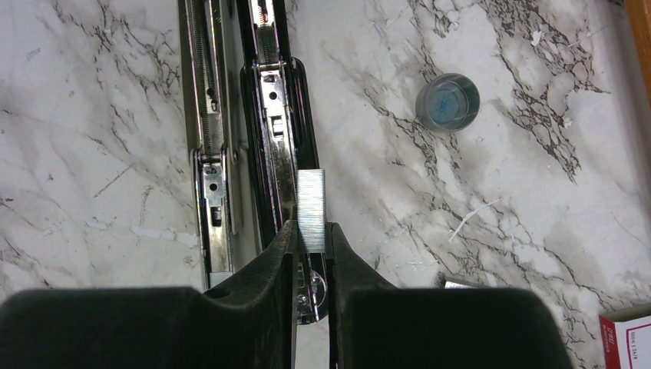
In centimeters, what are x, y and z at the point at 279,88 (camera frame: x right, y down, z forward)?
(-2.4, -5.0, 17.1)

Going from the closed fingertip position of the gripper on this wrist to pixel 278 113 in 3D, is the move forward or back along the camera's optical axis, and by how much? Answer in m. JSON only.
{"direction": "forward", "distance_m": 0.023}

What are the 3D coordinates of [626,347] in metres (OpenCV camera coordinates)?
(0.191, 0.103, 0.211)

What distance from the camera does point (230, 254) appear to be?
0.18m

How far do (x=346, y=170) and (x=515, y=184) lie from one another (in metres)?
0.11

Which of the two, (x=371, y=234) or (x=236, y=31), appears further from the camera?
(x=371, y=234)

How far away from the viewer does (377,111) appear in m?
0.20

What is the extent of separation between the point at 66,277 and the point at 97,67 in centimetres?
12.8

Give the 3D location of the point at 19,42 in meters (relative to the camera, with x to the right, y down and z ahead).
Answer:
(-0.175, -0.082, 0.188)

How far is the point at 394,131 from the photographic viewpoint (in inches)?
7.94

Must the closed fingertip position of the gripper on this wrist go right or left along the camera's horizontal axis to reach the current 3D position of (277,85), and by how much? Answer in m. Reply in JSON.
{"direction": "left", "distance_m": 0.020}

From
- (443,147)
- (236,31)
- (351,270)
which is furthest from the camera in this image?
(443,147)

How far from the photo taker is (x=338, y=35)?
0.639 ft

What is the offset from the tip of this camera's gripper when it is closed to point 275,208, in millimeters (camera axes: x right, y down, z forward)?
(-22, -7, 27)

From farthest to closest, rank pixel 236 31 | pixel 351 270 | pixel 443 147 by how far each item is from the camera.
pixel 443 147 → pixel 236 31 → pixel 351 270

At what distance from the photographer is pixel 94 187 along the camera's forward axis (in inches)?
7.77

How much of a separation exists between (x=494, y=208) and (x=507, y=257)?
33 millimetres

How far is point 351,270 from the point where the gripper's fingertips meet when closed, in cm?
6.1

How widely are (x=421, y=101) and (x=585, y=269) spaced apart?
0.16m

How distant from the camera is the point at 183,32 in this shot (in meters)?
0.17

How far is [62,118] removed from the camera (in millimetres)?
193

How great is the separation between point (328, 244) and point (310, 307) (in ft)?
0.27

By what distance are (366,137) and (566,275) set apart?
6.28 inches

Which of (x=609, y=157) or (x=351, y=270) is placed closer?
(x=351, y=270)

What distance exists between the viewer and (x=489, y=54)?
19.9 centimetres

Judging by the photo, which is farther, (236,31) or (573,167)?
(573,167)

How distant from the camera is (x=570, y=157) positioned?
0.21 metres
